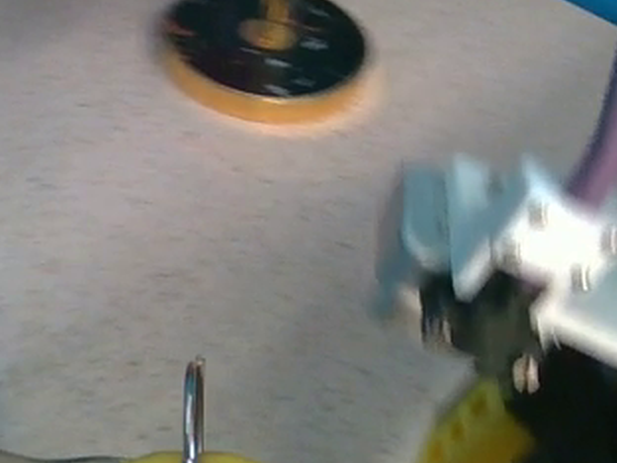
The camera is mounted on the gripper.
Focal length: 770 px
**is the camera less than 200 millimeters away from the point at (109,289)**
No

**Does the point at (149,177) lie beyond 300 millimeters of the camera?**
Yes

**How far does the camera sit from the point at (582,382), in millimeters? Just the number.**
199

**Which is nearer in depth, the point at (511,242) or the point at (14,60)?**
point at (511,242)

